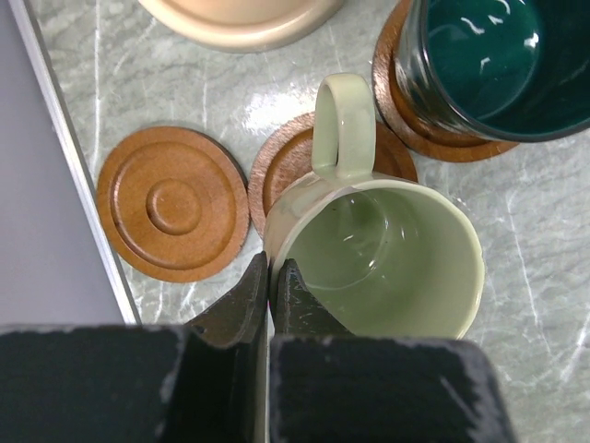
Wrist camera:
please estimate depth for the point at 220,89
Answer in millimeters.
roughly 235 mm
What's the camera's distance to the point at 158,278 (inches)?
roughly 10.3 in
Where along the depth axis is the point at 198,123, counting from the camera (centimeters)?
roughly 24.2 cm
